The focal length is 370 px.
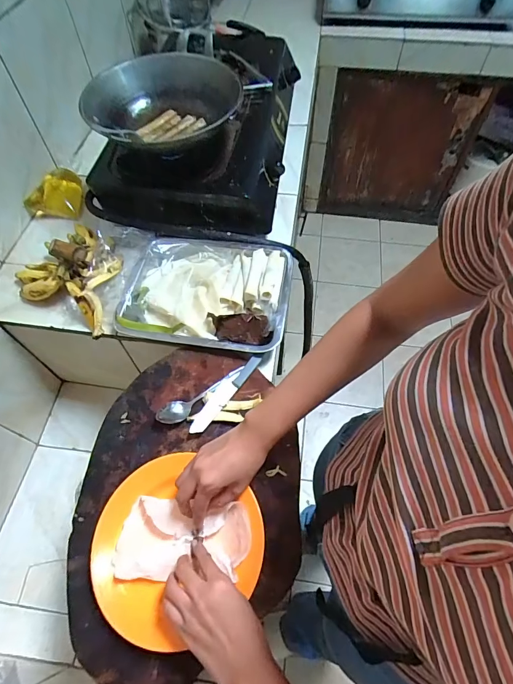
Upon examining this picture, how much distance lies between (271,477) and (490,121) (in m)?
1.80

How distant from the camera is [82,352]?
0.77 metres

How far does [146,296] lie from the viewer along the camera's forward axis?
0.68 meters

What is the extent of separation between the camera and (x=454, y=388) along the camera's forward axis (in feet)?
0.70

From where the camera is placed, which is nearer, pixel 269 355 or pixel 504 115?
pixel 269 355

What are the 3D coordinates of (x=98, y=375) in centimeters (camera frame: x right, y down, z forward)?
(-37.2, 7.9, 87.3)

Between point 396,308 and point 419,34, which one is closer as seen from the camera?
point 396,308

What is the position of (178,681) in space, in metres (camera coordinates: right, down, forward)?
(-0.089, 0.387, 0.424)

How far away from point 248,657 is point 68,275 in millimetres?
631

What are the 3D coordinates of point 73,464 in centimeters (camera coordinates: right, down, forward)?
(-42.8, 28.7, 87.0)

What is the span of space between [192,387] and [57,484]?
48.8 cm

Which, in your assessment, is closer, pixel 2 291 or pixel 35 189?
pixel 2 291

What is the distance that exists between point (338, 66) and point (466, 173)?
784mm

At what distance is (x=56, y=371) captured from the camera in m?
0.88

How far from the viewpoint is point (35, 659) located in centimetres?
66.5

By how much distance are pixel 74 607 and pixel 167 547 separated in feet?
0.45

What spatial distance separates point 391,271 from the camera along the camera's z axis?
1.89 m

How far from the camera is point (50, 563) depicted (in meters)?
0.75

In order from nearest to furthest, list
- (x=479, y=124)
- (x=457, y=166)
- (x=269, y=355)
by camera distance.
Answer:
(x=269, y=355) → (x=479, y=124) → (x=457, y=166)

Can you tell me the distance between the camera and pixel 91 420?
891mm

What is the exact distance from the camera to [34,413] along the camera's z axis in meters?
0.85

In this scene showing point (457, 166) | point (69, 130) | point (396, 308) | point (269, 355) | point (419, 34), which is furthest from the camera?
point (457, 166)

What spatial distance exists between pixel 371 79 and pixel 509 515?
167.6cm
